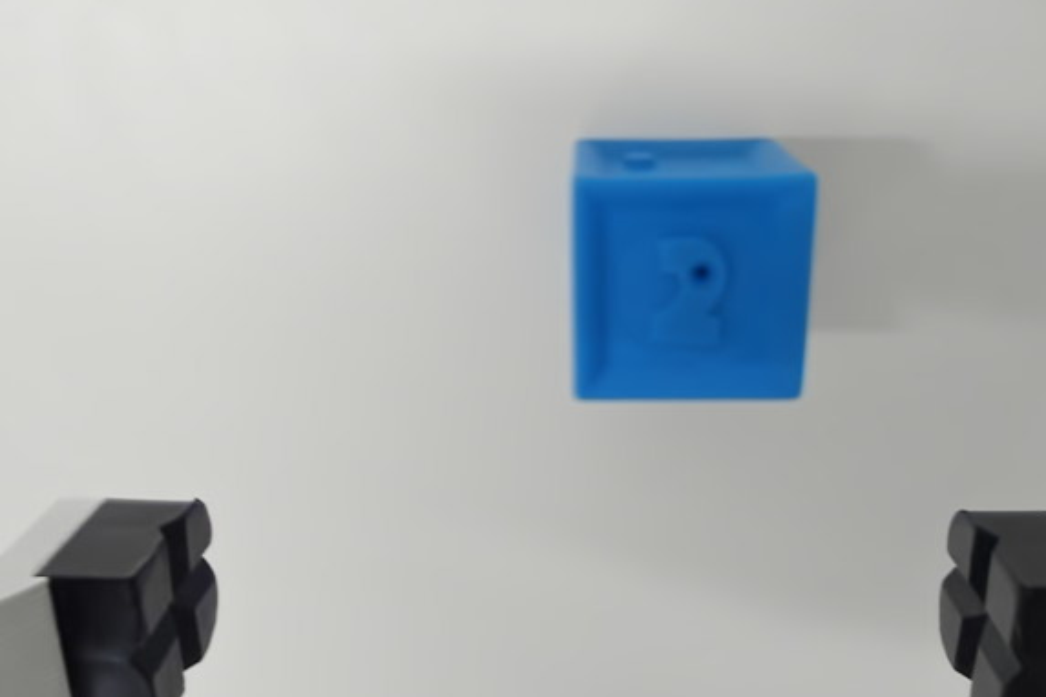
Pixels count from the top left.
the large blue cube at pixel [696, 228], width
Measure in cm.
5.2 cm
